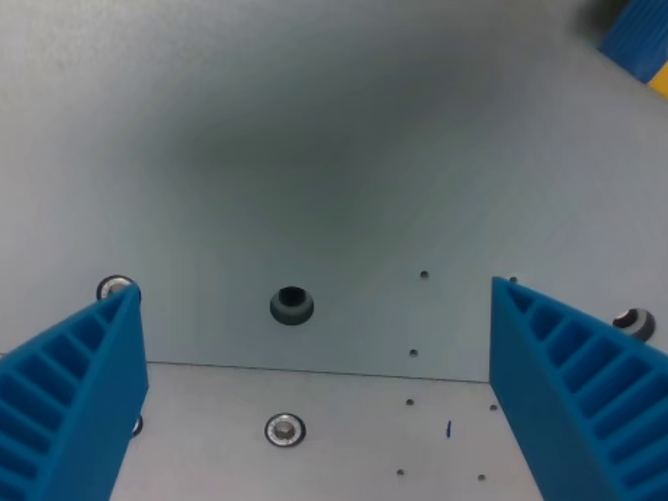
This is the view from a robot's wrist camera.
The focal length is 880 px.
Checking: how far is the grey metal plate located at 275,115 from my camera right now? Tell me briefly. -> The camera is separated from the grey metal plate located at 275,115 by 13.0 in.
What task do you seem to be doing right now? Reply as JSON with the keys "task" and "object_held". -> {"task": "unclear", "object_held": null}
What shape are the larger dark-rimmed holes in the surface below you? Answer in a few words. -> Round
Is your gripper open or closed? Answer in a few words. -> Open
